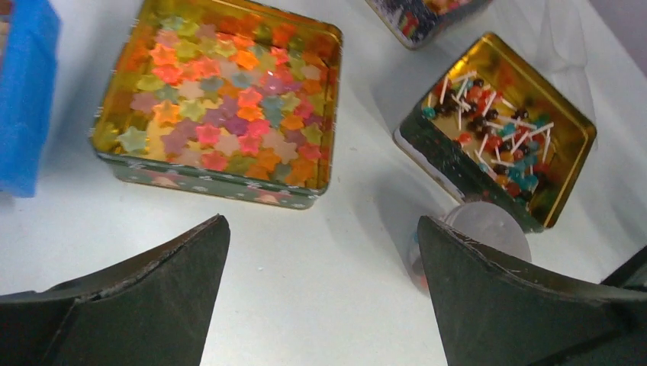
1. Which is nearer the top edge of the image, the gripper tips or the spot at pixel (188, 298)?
The gripper tips
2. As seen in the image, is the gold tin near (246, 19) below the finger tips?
No
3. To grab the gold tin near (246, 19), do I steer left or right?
Left
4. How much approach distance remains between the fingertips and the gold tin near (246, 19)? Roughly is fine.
24 cm
